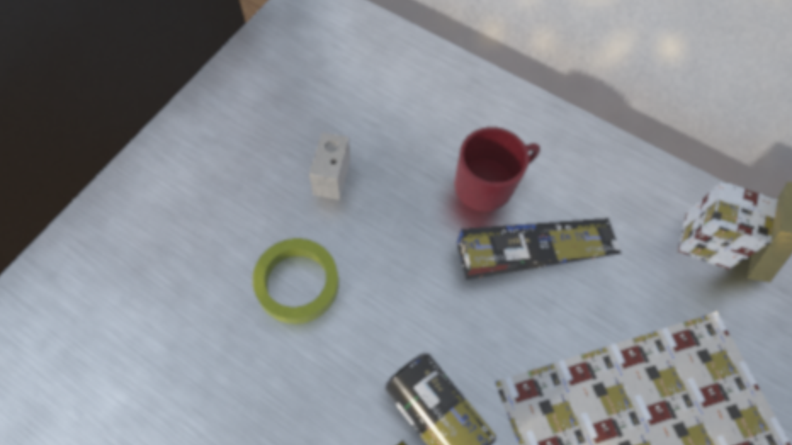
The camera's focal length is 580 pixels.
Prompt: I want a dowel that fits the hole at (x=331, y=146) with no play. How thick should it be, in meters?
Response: approx. 0.018 metres

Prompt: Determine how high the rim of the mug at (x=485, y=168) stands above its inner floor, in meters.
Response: approx. 0.065 metres

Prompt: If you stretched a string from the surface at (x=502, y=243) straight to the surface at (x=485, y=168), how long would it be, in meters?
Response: approx. 0.125 metres

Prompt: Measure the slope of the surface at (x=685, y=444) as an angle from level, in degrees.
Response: approx. 0°

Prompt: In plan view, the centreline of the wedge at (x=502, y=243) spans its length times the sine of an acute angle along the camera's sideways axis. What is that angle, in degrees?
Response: approx. 75°

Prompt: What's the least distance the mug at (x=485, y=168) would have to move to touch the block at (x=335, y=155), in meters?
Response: approx. 0.144 metres

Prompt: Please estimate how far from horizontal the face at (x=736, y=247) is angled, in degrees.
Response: approx. 90°

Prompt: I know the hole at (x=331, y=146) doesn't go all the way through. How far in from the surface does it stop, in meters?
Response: approx. 0.005 metres

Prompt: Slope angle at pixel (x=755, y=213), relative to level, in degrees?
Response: approx. 0°

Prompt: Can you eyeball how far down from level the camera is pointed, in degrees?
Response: approx. 64°

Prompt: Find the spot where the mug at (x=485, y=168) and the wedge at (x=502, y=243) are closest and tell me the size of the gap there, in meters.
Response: approx. 0.036 metres

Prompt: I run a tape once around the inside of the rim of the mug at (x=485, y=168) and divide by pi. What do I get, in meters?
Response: approx. 0.077 metres

